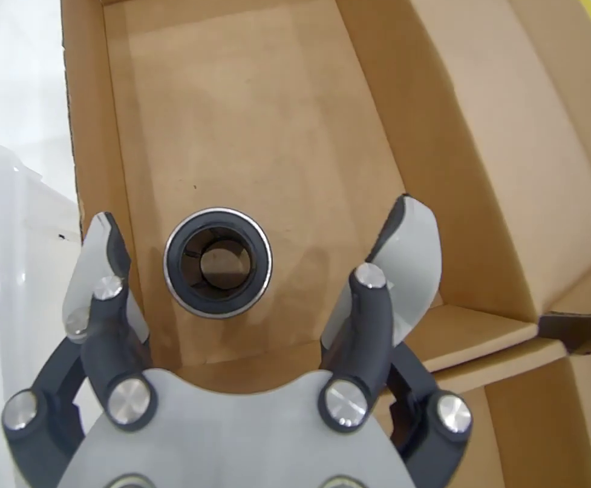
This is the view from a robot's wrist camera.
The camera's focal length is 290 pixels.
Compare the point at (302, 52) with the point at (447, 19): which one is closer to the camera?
The closer one is the point at (447, 19).
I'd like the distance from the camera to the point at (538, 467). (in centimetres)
Around 19.1 cm.
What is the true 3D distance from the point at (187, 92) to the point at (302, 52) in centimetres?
My estimate is 10.0 cm.
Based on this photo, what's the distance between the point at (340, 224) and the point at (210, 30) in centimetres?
roughly 19.0 cm
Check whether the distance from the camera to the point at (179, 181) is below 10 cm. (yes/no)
no
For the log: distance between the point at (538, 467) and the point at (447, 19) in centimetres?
Roughly 28.2 cm in a straight line.
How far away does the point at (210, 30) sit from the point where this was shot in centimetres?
20.9 cm or so.
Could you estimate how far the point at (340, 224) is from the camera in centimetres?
The camera is 21.2 cm from the point at (340, 224).
